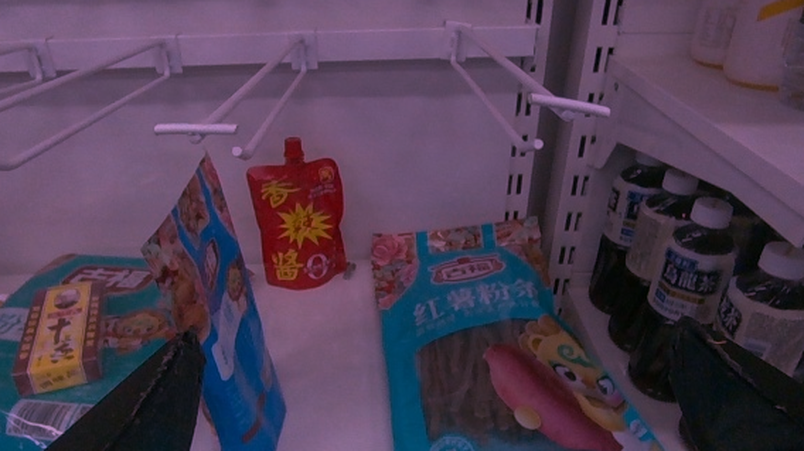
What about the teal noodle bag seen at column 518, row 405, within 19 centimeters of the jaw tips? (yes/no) No.
